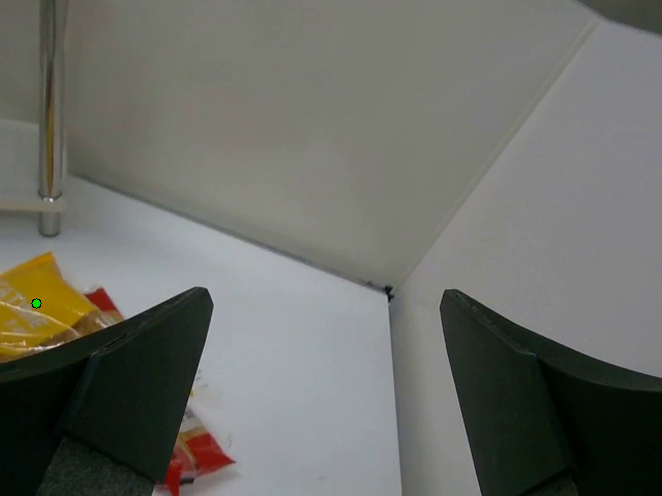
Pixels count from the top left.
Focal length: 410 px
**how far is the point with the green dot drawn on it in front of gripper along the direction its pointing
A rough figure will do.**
140 mm

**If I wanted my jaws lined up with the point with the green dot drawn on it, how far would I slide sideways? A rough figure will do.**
left by 314 mm

